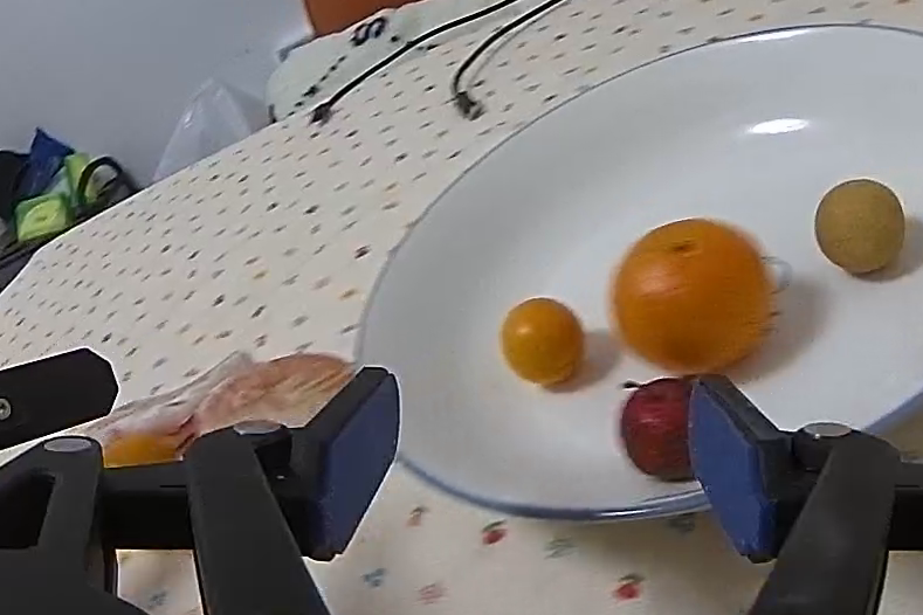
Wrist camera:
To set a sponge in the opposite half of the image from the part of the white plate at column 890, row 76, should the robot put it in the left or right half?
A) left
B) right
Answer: A
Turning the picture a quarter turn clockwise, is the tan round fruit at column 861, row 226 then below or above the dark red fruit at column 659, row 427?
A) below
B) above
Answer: A
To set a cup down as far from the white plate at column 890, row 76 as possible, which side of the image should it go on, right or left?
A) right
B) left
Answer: B
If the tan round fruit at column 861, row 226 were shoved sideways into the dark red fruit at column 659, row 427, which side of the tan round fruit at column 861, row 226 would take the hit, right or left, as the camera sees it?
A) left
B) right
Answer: A
